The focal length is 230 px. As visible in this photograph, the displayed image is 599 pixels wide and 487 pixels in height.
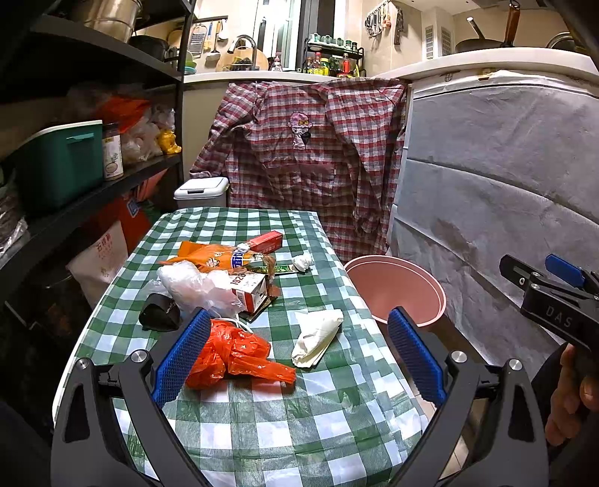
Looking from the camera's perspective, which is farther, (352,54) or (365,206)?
(352,54)

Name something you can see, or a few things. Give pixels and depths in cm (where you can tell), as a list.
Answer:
- green checked table [262,423]: 18.1 cm
- orange snack bag [213,259]: 33.3 cm
- red box [268,240]: 47.0 cm
- clear plastic bag [191,287]
- small carton [251,290]: 30.2 cm
- plaid shirt [311,157]: 85.4 cm

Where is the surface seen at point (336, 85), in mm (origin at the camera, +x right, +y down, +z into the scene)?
(130, -571, 686)

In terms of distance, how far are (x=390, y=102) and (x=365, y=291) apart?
1.948 ft

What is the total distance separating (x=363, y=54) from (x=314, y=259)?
60.32 inches

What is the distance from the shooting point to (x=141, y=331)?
0.26 meters

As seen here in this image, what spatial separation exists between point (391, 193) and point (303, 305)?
535 millimetres

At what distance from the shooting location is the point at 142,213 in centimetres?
68.8

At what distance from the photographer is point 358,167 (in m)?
0.73

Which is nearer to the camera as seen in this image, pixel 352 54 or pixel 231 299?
pixel 231 299

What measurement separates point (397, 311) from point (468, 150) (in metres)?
0.48

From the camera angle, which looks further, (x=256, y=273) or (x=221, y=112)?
(x=221, y=112)

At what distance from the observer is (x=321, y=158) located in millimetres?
842

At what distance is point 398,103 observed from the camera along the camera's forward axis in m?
0.59

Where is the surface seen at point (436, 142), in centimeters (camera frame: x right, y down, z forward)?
(35.3, -26.2, 47.6)

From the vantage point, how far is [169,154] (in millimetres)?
828

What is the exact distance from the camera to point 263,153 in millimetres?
900

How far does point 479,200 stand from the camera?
1.188 ft
